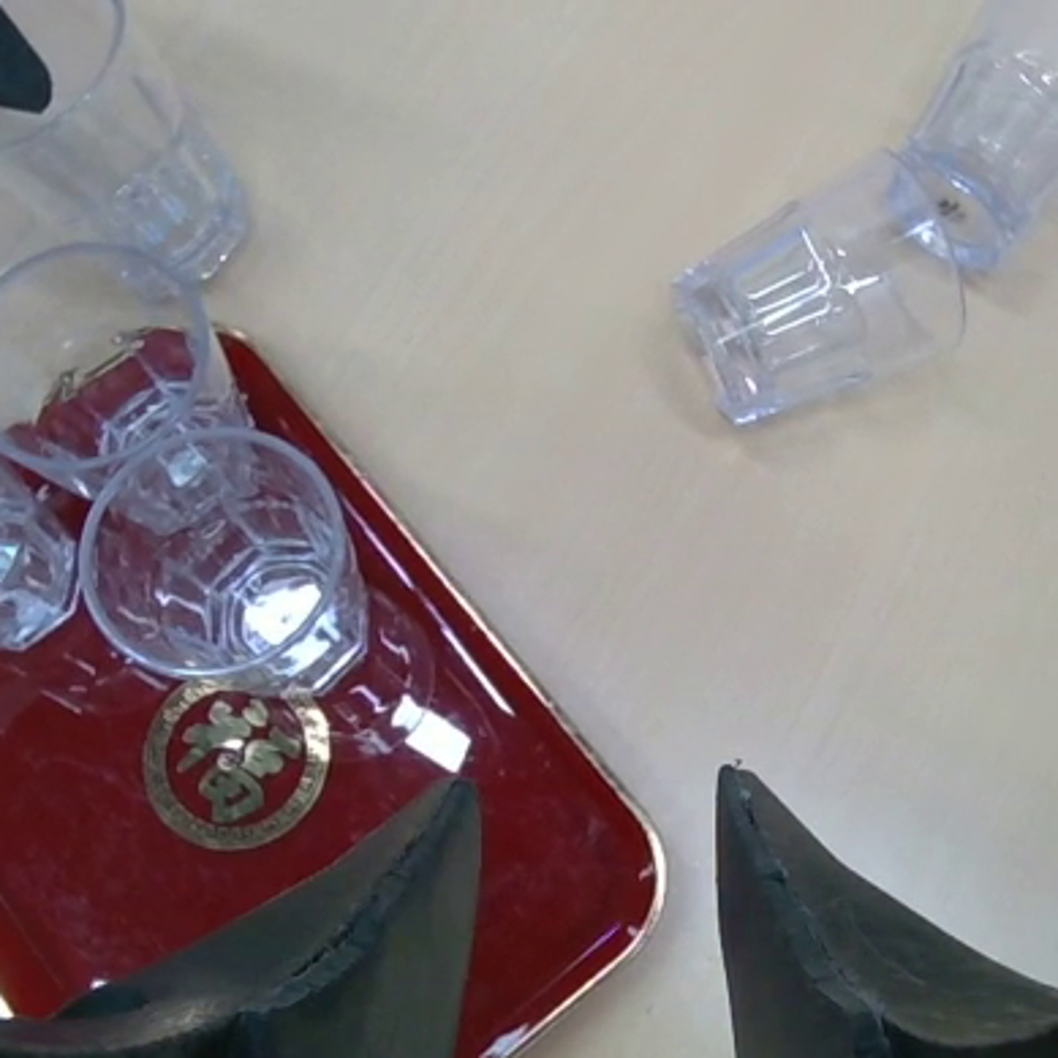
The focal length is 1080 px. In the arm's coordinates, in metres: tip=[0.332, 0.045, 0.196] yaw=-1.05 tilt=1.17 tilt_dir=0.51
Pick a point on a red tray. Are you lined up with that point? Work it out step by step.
Red tray: at (39, 790)
Going straight down, the gripper lands at: (603, 895)
Offset right in the image: about -0.165 m
Offset up in the image: about 0.031 m
Image right, in the arm's axes = (cos(yaw), sin(yaw)) = (cos(-1.05), sin(-1.05)) = (0.498, -0.867)
Image up, in the arm's axes = (-sin(yaw), cos(yaw)) = (0.867, 0.498)
Move = offset right * image right + offset up * image up = -0.165 * (0.498, -0.867) + 0.031 * (0.867, 0.498) = (-0.055, 0.158) m
Target = tip + move = (0.332, 0.045) + (-0.055, 0.158) = (0.277, 0.203) m
Distance to move = sqrt((-0.055)^2 + 0.158^2) = 0.167 m
Lined up (within 0.02 m)? 0.167 >= 0.02, so no
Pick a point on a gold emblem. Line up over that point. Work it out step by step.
Gold emblem: at (237, 760)
Going straight down, the gripper lands at: (603, 895)
Offset right in the image: about -0.107 m
Offset up in the image: about 0.040 m
Image right, in the arm's axes = (cos(yaw), sin(yaw)) = (cos(-1.05), sin(-1.05)) = (0.498, -0.867)
Image up, in the arm's axes = (-sin(yaw), cos(yaw)) = (0.867, 0.498)
Move = offset right * image right + offset up * image up = -0.107 * (0.498, -0.867) + 0.040 * (0.867, 0.498) = (-0.019, 0.113) m
Target = tip + move = (0.332, 0.045) + (-0.019, 0.113) = (0.313, 0.158) m
Distance to move = sqrt((-0.019)^2 + 0.113^2) = 0.115 m
Lined up before moving (within 0.02 m)? 0.115 >= 0.02, so no
